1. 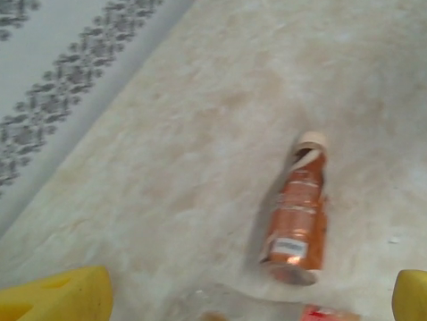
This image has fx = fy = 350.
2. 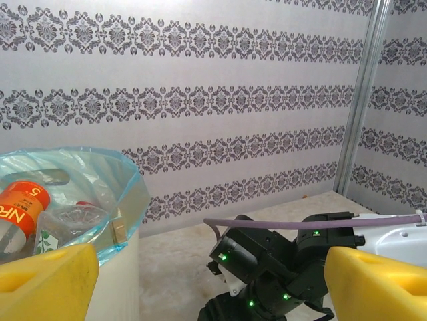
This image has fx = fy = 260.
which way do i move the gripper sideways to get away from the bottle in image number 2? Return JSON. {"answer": "right"}
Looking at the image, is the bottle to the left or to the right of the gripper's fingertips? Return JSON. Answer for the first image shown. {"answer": "right"}
